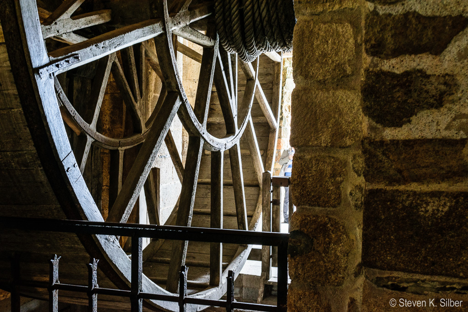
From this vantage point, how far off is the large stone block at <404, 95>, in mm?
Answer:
3148 mm
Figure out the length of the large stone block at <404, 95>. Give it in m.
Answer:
0.539 m
